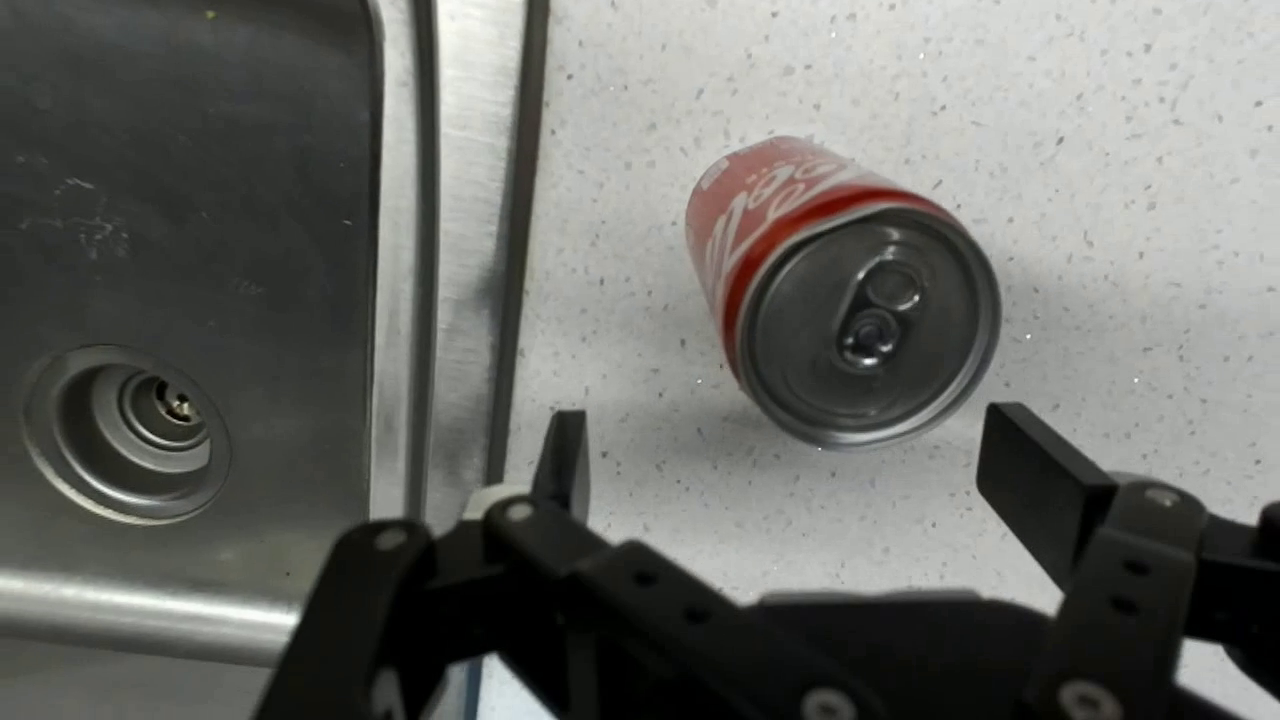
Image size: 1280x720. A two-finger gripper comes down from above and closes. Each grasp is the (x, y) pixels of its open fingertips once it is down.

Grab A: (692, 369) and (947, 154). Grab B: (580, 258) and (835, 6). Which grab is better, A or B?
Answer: A

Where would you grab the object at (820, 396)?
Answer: [[708, 387], [969, 182]]

